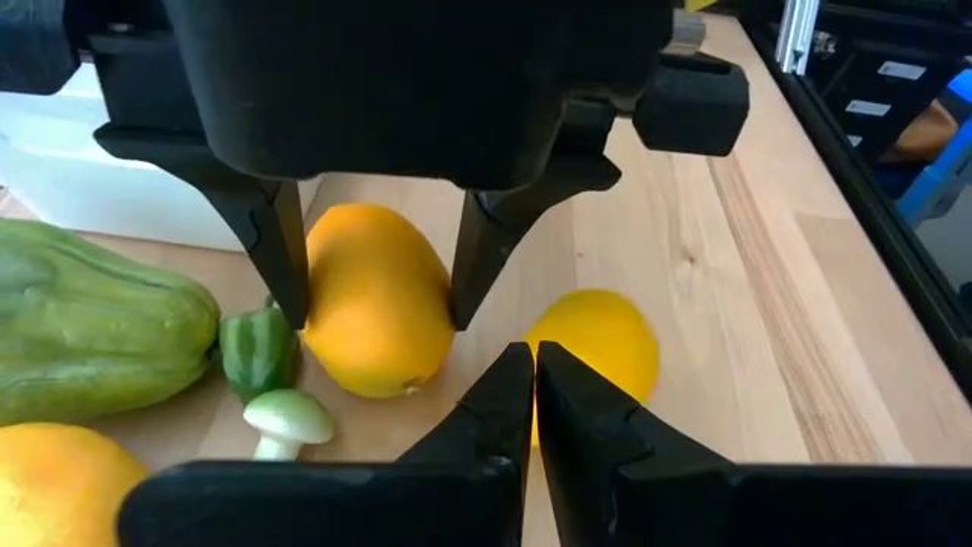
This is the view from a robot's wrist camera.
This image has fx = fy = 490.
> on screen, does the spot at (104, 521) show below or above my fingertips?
Below.
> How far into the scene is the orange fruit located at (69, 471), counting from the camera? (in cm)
About 12.4 centimetres.
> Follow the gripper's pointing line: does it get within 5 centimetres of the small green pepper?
No.
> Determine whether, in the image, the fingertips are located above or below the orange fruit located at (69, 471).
Above.
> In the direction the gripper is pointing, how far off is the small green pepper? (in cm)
About 6.2 centimetres.
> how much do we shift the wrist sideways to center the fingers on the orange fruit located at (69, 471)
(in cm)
11.7 centimetres left.
